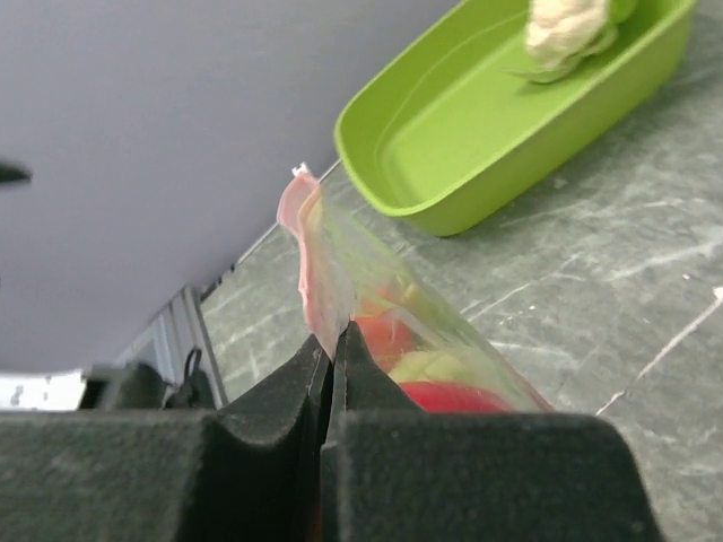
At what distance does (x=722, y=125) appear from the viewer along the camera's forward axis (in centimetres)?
41.2

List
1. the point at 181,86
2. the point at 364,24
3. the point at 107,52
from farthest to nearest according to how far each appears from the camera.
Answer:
the point at 364,24
the point at 181,86
the point at 107,52

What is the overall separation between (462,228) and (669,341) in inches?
8.44

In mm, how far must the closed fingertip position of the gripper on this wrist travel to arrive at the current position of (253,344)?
497

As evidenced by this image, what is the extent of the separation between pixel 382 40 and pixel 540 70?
0.28 meters

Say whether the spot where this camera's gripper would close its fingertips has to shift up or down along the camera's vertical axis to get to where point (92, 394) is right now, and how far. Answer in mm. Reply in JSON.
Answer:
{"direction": "down", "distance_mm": 105}

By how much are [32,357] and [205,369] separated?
1.069 feet

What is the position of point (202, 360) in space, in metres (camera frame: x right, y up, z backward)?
(-0.215, -0.121, -0.660)

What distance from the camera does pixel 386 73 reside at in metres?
0.63

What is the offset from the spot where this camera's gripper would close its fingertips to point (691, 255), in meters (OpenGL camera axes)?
(0.258, 0.030, -0.222)

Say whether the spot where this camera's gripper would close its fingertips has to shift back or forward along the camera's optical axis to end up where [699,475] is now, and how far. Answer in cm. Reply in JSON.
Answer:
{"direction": "forward", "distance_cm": 15.0}

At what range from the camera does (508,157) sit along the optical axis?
1.415ft

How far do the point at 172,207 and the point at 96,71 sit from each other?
0.20 metres

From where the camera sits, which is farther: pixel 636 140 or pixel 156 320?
pixel 156 320

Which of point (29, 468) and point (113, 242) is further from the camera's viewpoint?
point (113, 242)

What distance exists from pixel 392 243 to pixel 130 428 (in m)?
0.54

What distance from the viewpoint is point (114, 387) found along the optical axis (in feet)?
1.58

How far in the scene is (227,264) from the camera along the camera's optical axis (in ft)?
2.66

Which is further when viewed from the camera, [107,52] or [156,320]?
[156,320]

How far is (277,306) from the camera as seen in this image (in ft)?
2.09

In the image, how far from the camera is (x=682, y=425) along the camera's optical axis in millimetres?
319

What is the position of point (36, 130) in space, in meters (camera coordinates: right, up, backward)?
(-0.409, 0.177, -0.607)

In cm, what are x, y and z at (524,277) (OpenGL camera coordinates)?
(14.8, -0.6, -44.6)

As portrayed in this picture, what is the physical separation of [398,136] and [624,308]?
15.25 inches

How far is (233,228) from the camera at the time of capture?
2.574 feet

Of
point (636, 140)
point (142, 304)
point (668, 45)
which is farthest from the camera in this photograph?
point (142, 304)

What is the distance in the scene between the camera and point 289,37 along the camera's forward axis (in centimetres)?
67.6
